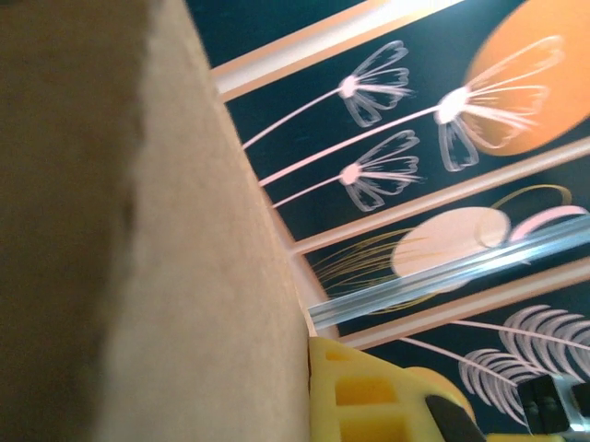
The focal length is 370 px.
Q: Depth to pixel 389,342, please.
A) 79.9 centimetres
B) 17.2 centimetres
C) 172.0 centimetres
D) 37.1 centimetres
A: A
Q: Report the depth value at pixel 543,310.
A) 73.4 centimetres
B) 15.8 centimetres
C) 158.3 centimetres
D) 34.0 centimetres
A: A
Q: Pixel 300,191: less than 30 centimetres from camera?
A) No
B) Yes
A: A
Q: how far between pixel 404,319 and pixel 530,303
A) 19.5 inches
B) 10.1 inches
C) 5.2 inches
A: B
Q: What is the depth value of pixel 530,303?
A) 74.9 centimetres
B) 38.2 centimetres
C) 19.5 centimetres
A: A
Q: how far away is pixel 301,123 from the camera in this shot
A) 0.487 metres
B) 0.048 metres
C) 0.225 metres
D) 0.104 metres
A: A
